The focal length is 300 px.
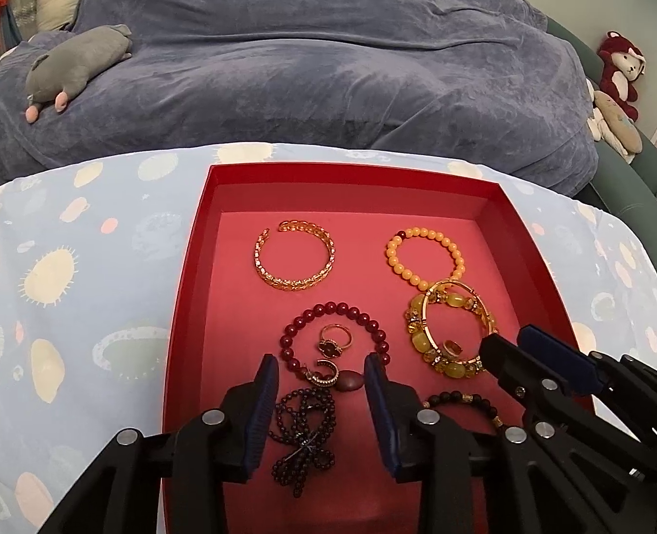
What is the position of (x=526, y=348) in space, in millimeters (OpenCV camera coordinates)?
(106, 42, 129)

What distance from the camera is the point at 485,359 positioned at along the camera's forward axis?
12.6 cm

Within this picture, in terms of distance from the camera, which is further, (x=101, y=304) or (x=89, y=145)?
(x=89, y=145)

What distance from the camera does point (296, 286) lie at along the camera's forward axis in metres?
0.195

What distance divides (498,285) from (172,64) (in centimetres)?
91.2

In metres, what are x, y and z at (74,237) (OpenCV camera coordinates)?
(-0.236, -0.032, 0.201)

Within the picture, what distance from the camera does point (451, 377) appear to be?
17.3 centimetres

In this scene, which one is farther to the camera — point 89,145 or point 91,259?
point 89,145

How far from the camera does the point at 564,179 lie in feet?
2.548

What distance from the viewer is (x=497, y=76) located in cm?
74.6

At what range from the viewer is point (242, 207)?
22.8 centimetres

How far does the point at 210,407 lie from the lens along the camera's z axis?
14.5 centimetres

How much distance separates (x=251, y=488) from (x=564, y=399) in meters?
0.152

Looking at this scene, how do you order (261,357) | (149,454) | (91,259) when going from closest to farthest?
(149,454) < (261,357) < (91,259)

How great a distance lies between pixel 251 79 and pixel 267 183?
20.93 inches

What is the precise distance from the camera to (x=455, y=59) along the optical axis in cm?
79.8

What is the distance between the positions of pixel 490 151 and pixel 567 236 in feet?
1.764

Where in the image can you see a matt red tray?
[532, 239]
